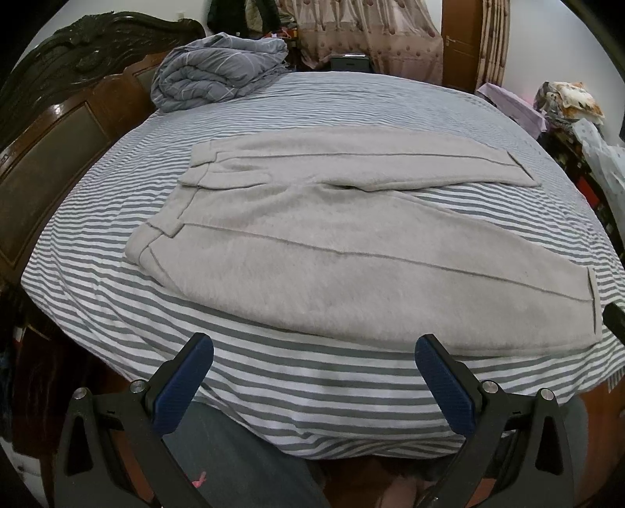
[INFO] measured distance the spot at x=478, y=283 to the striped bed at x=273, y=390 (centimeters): 25.9
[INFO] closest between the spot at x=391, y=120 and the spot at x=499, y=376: spot at x=499, y=376
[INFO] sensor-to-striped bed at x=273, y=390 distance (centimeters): 20.2
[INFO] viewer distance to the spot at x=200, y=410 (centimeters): 19.3
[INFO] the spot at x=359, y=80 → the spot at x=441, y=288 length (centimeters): 109.9
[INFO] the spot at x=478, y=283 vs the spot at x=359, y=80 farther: spot at x=359, y=80
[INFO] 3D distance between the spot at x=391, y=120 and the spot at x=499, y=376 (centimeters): 61.2
